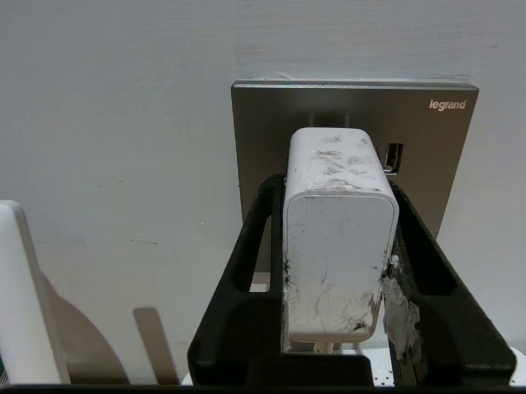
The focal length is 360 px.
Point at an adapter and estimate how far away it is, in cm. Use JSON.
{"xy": [339, 230], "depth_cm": 9.4}
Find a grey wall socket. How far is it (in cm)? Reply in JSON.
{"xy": [440, 142], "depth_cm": 14.1}
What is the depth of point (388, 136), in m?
0.139
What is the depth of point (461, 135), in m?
0.140
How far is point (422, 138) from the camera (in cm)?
14.0
